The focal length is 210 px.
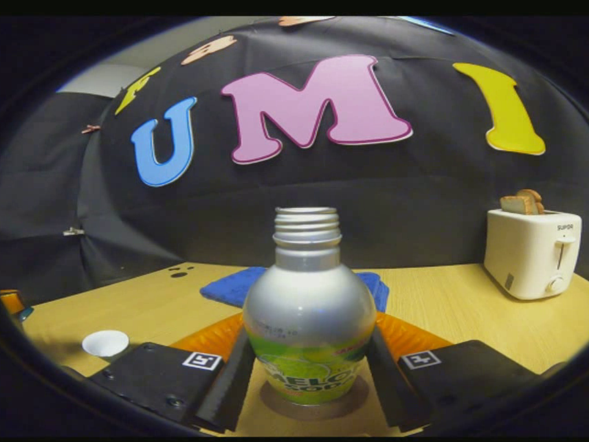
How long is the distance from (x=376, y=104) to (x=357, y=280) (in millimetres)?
376

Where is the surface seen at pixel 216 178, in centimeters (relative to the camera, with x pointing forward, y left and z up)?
(47.1, 18.9, 12.1)

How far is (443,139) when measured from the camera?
0.283 m

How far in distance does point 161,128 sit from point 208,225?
0.420m

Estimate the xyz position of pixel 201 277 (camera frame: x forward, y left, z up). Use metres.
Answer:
(0.504, 0.256, -0.165)

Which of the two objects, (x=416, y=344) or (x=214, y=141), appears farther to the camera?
(x=214, y=141)

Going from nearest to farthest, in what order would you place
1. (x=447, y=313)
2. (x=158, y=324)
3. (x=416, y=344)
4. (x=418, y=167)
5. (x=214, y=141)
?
(x=416, y=344), (x=447, y=313), (x=158, y=324), (x=418, y=167), (x=214, y=141)

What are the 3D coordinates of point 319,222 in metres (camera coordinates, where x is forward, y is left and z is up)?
(0.094, -0.011, -0.001)

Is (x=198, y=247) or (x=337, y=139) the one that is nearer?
(x=337, y=139)

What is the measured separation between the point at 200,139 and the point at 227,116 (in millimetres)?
98

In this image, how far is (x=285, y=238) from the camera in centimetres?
9.5

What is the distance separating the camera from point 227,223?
1.686ft

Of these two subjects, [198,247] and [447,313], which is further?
[198,247]

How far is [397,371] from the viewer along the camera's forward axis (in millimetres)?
56

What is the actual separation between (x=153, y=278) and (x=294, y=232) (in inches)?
26.99

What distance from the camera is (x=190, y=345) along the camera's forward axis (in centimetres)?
7.9

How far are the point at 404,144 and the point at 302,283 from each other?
36.3cm

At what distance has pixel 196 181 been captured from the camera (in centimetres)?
49.5

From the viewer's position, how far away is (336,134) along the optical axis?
0.355 metres

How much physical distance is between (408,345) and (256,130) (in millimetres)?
457

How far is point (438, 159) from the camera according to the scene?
30.4cm

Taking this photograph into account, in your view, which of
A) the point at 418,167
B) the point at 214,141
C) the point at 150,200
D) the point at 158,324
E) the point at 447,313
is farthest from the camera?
the point at 150,200

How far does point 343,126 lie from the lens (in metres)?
0.345
